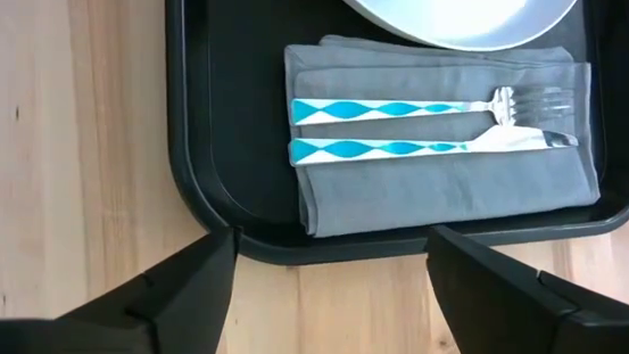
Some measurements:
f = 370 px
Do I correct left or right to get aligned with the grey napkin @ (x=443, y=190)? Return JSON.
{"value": "right"}

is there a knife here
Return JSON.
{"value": true}

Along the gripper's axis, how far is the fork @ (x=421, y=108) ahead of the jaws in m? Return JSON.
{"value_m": 0.137}

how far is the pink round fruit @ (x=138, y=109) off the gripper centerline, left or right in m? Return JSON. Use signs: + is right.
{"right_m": null}

